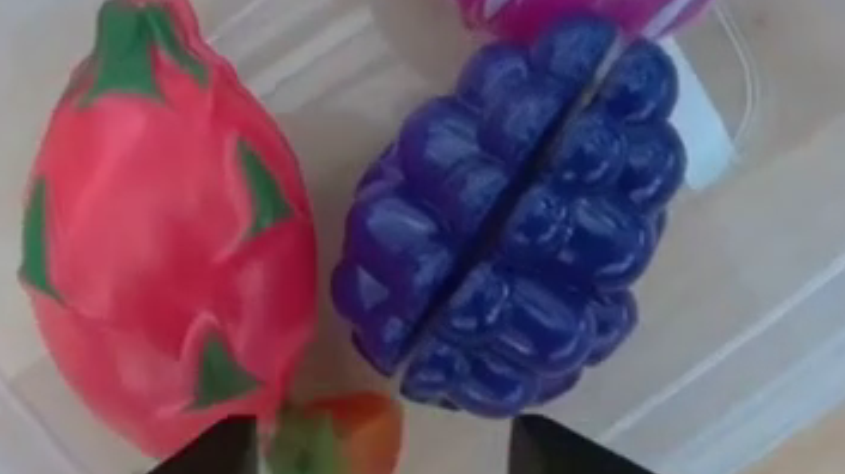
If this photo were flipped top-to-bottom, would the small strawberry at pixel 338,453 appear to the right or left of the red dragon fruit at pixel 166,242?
Right.
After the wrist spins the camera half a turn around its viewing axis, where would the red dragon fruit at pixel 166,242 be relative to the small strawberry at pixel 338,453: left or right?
Right.
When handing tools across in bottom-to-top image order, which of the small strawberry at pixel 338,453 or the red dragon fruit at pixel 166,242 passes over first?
The small strawberry.
